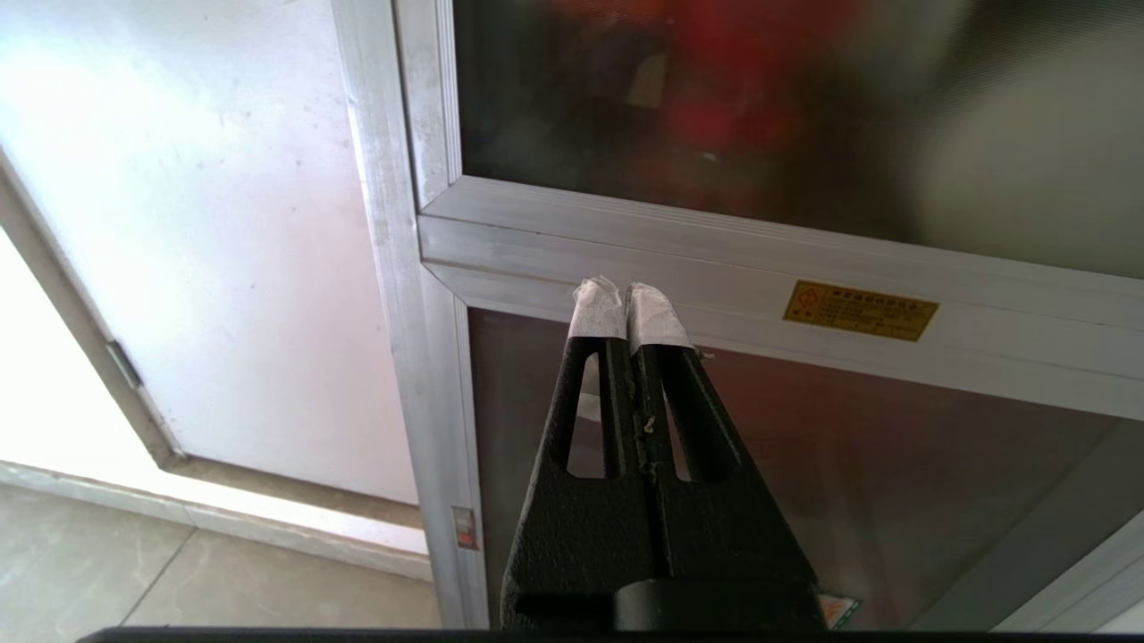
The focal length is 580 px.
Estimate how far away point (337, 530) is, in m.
1.168
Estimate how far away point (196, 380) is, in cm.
100.6
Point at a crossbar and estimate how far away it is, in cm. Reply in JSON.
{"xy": [760, 269], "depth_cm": 40.9}
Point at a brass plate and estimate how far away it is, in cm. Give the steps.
Position in the image: (860, 311)
Edge pixels: (790, 299), (928, 323)
Size in the image = sqrt((928 - 790)^2 + (323 - 299)^2) = 140 px
True size ≈ 9.8 cm
Depth = focal length * true size / size in the image = 580 * 9.8 / 140 = 40.6 cm
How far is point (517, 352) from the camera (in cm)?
50.8
